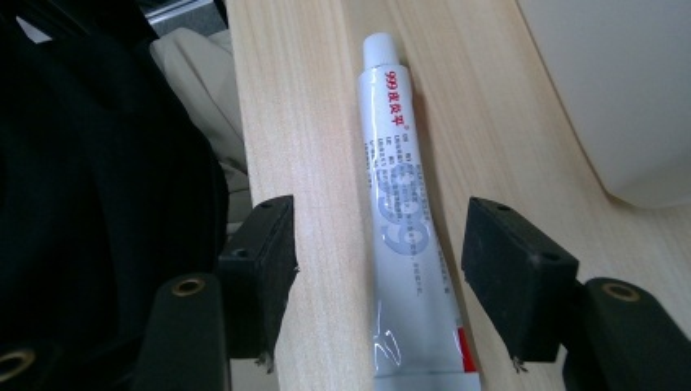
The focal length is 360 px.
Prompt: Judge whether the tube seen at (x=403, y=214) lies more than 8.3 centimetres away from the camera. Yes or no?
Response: Yes.

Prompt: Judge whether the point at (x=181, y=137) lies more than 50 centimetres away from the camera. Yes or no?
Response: No.

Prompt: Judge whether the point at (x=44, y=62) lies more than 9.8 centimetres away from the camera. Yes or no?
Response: Yes.

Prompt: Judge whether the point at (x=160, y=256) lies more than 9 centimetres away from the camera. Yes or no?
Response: Yes.

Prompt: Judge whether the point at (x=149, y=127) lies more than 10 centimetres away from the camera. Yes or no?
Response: Yes.

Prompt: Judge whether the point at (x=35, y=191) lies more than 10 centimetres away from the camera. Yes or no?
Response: Yes.

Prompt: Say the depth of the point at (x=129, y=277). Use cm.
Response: 19.0

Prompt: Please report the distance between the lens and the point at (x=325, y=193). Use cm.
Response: 15.0

